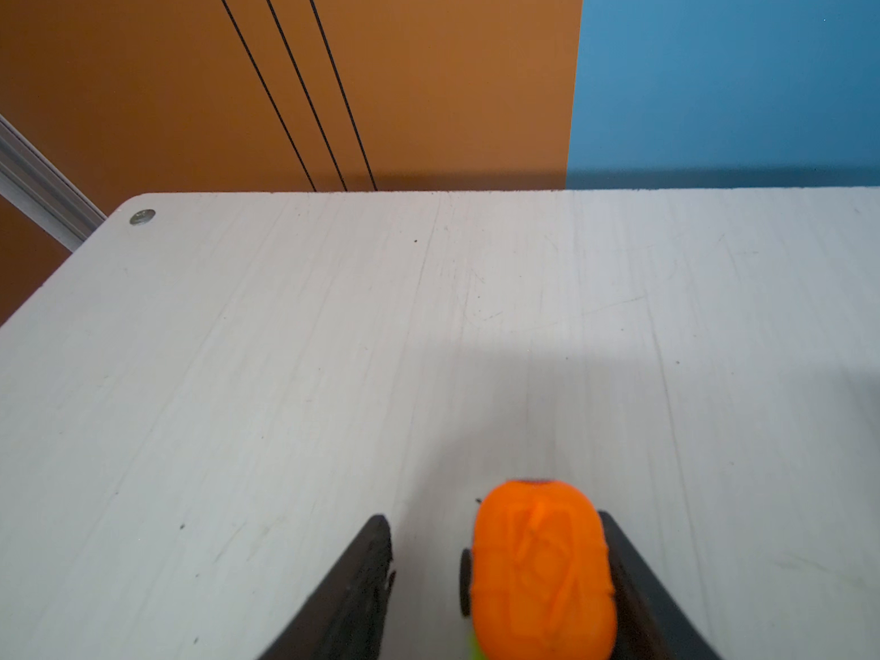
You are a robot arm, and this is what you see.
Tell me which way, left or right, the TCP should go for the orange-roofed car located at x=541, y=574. Pretty sure it's right.
